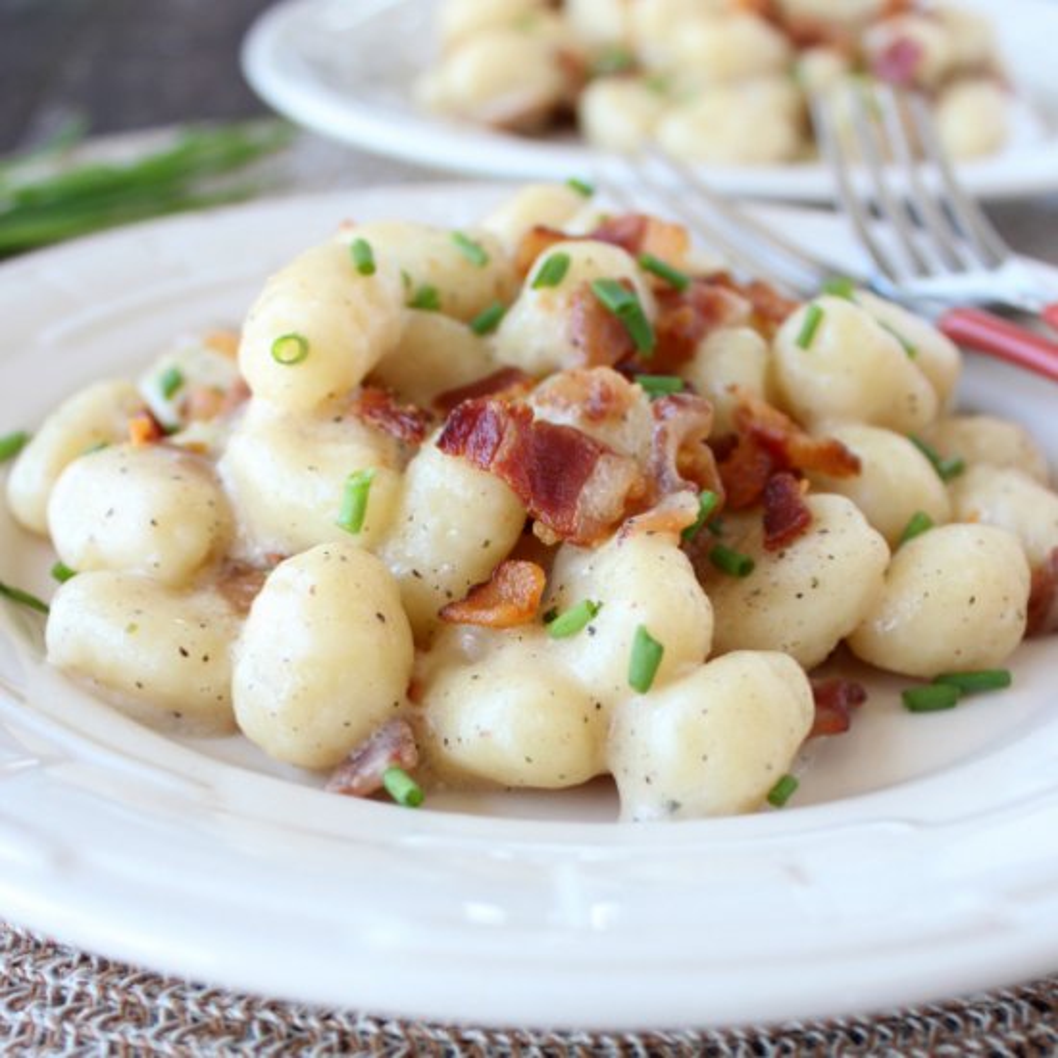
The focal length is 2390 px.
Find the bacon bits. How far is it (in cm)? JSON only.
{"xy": [501, 597], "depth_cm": 30.3}
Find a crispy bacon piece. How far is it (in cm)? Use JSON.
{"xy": [545, 466], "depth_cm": 30.4}
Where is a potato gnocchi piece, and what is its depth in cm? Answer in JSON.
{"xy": [322, 656], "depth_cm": 29.2}
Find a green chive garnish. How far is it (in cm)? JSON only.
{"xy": [626, 312], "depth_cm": 33.1}
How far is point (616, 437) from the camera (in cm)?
31.4
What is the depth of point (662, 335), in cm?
34.3
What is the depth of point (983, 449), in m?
0.36
